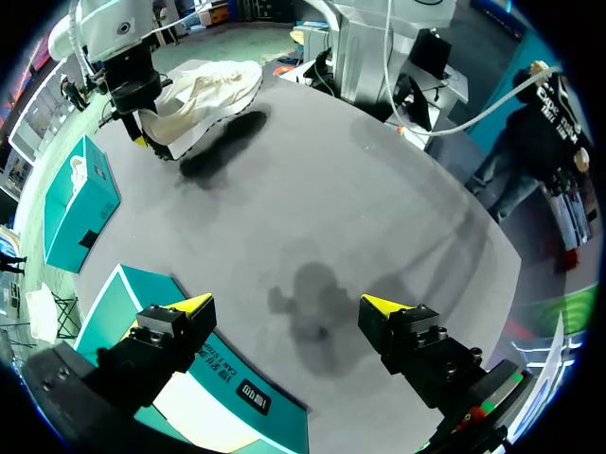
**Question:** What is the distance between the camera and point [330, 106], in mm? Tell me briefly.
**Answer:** From the viewpoint of this photo, point [330, 106] is 471 mm away.

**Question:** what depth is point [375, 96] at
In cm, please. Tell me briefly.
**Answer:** From where the picture was taken, point [375, 96] is about 72.0 cm away.

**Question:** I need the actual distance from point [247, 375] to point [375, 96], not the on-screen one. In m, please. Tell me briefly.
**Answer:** Straight-line distance, point [247, 375] to point [375, 96]: 1.047 m.

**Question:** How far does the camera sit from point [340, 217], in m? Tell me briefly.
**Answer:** The distance from the camera to point [340, 217] is 0.367 m.

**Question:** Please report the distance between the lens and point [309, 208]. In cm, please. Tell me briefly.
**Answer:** The depth of point [309, 208] is 37.3 cm.

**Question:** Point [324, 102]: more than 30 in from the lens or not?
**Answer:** no

